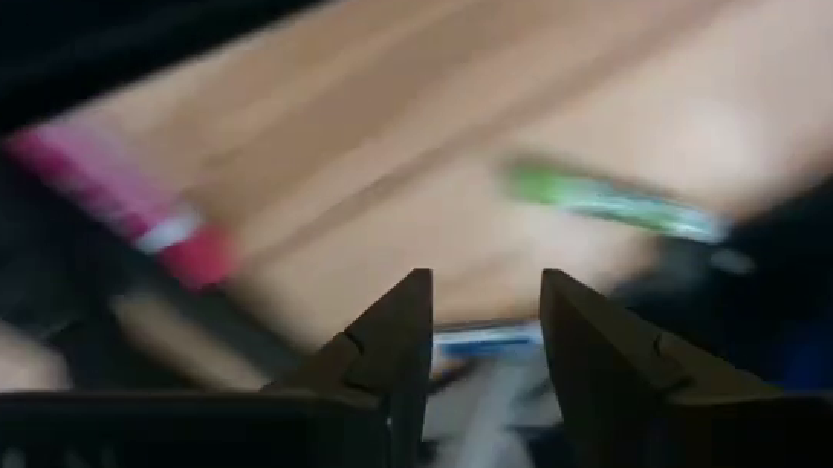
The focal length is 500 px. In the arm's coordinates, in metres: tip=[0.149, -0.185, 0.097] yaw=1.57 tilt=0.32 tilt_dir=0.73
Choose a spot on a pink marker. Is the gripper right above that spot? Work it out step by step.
Pink marker: at (113, 199)
Spot straight below the gripper: (407, 99)
Offset right in the image ≈ -0.125 m
Offset up in the image ≈ -0.032 m
Image right, in the arm's axes = (cos(yaw), sin(yaw)) = (cos(1.57), sin(1.57)) = (0.001, 1.000)
Image up, in the arm's axes = (-sin(yaw), cos(yaw)) = (-1.000, 0.001)
Move = offset right × image right + offset up × image up = -0.125 × (0.001, 1.000) + (-0.032) × (-1.000, 0.001) = (0.032, -0.125) m
Target = tip + move = (0.149, -0.185) + (0.032, -0.125) = (0.181, -0.310) m
Distance to move = √(0.032² + (-0.125)²) = 0.129 m
Lined up (within 0.02 m)? 0.129 ≥ 0.02, so no
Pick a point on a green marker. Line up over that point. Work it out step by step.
Green marker: at (610, 201)
Spot straight below the gripper: (407, 99)
Offset right in the image ≈ 0.108 m
Offset up in the image ≈ -0.069 m
Image right, in the arm's axes = (cos(yaw), sin(yaw)) = (cos(1.57), sin(1.57)) = (0.001, 1.000)
Image up, in the arm's axes = (-sin(yaw), cos(yaw)) = (-1.000, 0.001)
Move = offset right × image right + offset up × image up = 0.108 × (0.001, 1.000) + (-0.069) × (-1.000, 0.001) = (0.069, 0.108) m
Target = tip + move = (0.149, -0.185) + (0.069, 0.108) = (0.218, -0.077) m
Distance to move = √(0.069² + 0.108²) = 0.128 m
Lined up already (within 0.02 m)? 0.128 ≥ 0.02, so no
